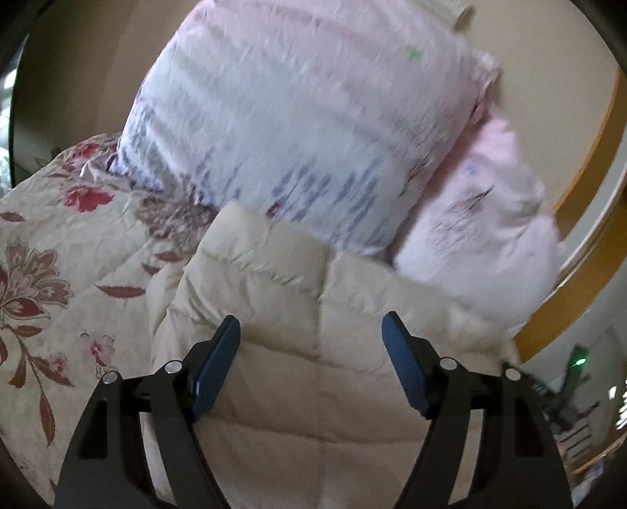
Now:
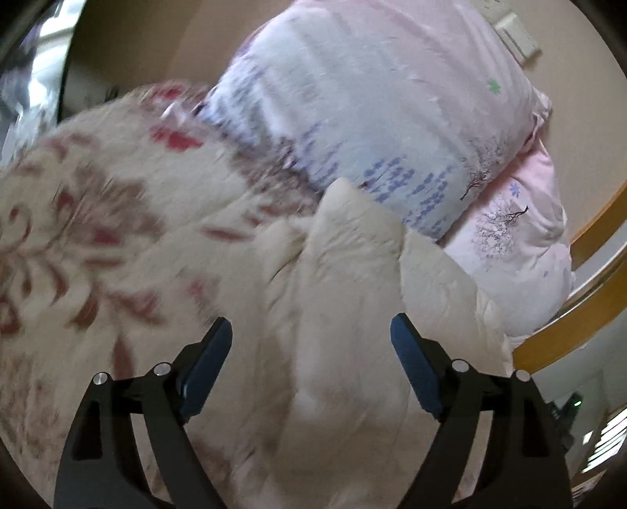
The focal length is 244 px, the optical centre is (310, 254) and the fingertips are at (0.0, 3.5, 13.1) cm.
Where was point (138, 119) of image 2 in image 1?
[59, 183]
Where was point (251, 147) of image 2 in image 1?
[159, 190]
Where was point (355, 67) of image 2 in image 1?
[238, 78]
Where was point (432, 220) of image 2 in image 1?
[369, 228]
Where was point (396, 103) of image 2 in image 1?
[292, 103]
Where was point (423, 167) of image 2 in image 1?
[341, 169]
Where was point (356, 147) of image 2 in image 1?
[256, 166]
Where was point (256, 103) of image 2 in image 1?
[152, 145]
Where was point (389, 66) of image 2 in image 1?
[276, 66]
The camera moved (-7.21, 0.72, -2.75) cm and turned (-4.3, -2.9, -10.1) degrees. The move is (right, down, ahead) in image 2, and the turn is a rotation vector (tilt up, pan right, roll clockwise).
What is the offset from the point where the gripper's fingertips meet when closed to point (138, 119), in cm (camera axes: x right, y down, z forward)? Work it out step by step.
Same point in image 1: (59, 183)
Lens distortion: too large to triangulate
Depth ≈ 17.8 cm
Right of the camera ≈ -18.1 cm
Down from the camera ≈ -14.2 cm
Offset = (right, down, depth) - fingertips = (-18.1, -14.2, 17.8) - (0.0, 3.5, 13.1) = (-18.1, -17.7, 4.7) cm
Would the fingertips close on that exact spot? no
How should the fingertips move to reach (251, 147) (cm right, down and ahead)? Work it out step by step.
Same point in image 1: (159, 190)
Lens distortion: too large to triangulate
Depth ≈ 25.1 cm
Right of the camera ≈ -6.7 cm
Down from the camera ≈ -12.2 cm
Offset = (right, down, depth) - fingertips = (-6.7, -12.2, 25.1) - (0.0, 3.5, 13.1) = (-6.7, -15.7, 12.0) cm
Would the fingertips close on that exact spot? no
